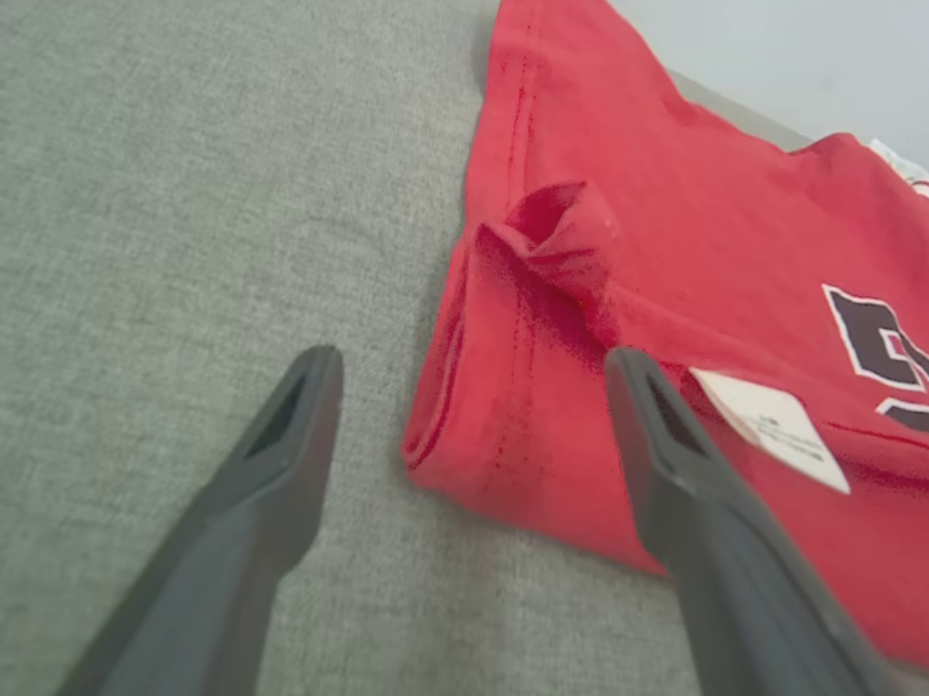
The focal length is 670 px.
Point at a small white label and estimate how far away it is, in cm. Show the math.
Location: (761, 411)
Edge pixels: (692, 368), (834, 458)
Size in the image = sqrt((834 - 692)**2 + (458 - 368)**2) = 168 px
Physical size ~ 4.2 cm
Depth = focal length * physical size / size in the image = 670 * 4.2 / 168 = 16.8 cm
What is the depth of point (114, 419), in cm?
11.3
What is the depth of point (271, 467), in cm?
8.3
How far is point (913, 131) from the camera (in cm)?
59.8
